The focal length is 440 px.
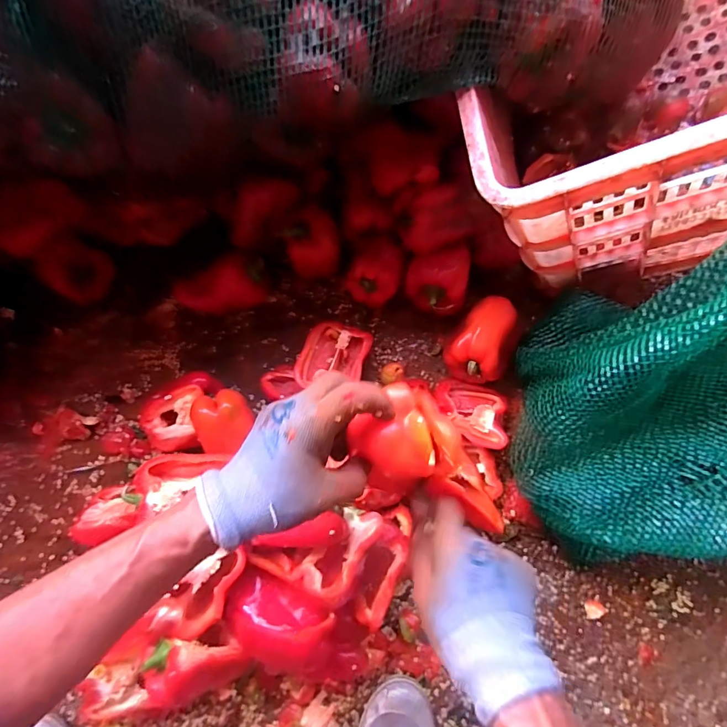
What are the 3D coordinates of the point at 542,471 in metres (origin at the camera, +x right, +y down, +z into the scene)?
(0.196, 0.119, 0.481)

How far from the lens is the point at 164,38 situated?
0.329 metres

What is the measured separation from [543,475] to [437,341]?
21.5 cm

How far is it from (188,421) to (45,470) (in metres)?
0.212

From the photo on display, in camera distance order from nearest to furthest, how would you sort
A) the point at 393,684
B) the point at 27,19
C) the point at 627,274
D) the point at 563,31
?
the point at 27,19 < the point at 563,31 < the point at 393,684 < the point at 627,274

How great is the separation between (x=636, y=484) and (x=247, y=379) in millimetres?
469

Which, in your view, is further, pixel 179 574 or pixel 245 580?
pixel 245 580

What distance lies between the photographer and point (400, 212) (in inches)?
21.07

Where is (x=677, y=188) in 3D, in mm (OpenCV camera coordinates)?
(269, -150, 375)

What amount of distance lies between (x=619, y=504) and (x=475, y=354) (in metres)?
0.214

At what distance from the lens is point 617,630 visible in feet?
1.699

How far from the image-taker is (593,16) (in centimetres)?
36.4

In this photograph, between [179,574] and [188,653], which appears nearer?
[179,574]

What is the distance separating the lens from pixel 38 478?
1.829ft

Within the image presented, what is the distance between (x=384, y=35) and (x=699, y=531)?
1.709 feet

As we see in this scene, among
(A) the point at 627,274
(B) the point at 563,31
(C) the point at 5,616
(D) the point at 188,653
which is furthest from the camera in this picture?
(A) the point at 627,274

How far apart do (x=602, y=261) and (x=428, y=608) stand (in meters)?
0.410

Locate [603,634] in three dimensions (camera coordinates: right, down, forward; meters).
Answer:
(0.283, 0.320, 0.516)

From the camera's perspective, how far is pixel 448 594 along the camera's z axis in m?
0.305

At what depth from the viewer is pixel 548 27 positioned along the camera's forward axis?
36.2 centimetres

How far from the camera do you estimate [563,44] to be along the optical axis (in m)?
0.373

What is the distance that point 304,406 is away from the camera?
0.969 ft

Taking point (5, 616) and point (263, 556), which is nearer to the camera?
point (5, 616)
